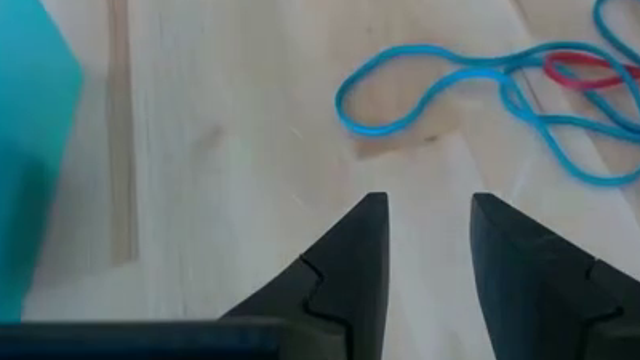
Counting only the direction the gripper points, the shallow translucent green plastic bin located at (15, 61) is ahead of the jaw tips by 0.088m.
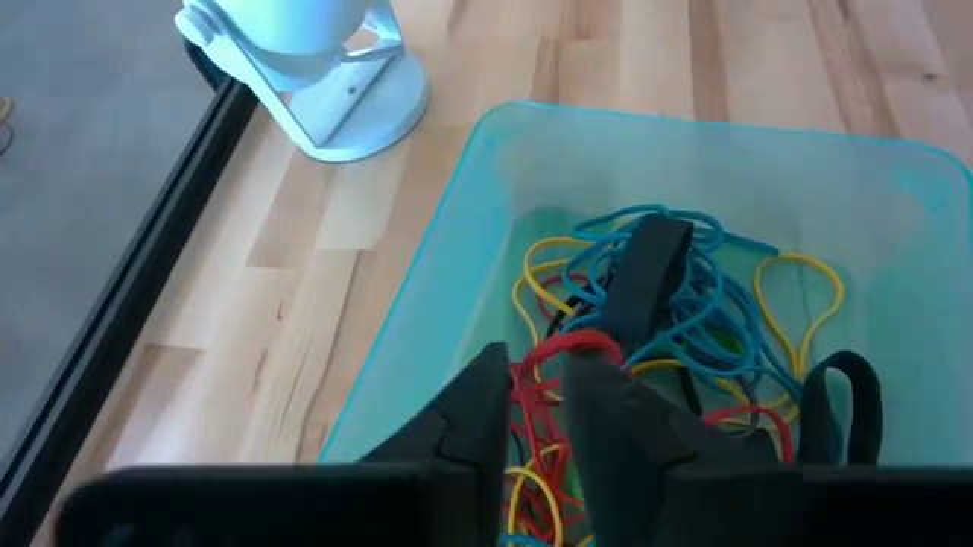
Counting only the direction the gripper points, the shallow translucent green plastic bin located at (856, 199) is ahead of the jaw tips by 0.106m.
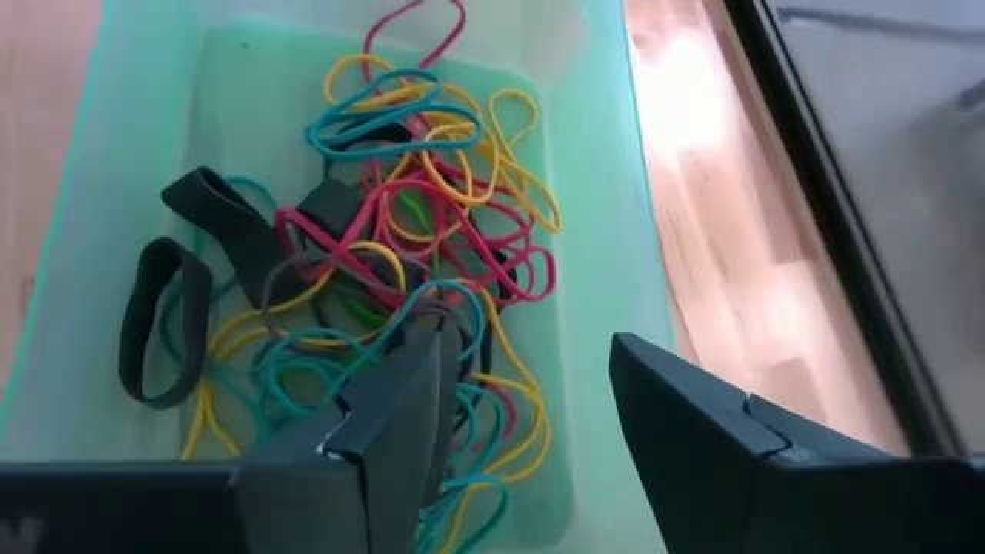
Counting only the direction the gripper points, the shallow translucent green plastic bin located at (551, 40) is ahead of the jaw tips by 0.187m.
